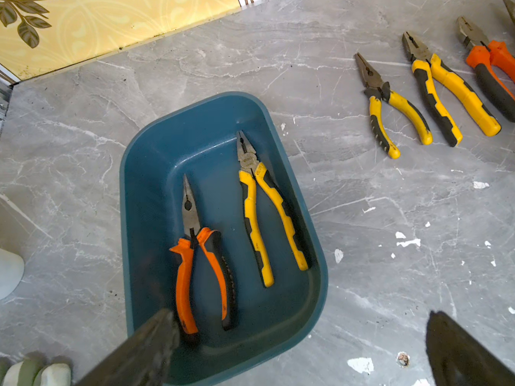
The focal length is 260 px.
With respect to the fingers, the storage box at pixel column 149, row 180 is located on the left.
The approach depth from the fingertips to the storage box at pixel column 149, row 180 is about 19.9 cm.
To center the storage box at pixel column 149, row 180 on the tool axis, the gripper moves 16.8 cm left and 4.5 cm down.
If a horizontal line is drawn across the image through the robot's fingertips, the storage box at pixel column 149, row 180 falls above it.
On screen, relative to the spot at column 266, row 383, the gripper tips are higher.
